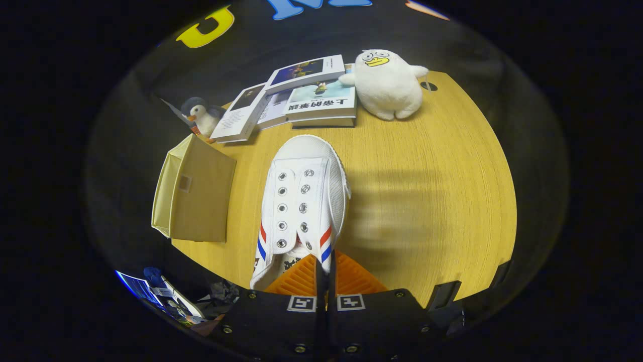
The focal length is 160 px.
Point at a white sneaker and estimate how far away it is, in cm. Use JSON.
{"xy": [303, 200], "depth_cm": 13.1}
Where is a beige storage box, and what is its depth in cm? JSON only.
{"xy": [196, 193], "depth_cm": 29.5}
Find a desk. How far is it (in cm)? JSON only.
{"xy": [427, 200], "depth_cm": 26.1}
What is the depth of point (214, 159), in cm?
35.6
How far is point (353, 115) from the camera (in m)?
0.318
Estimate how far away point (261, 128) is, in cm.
45.3
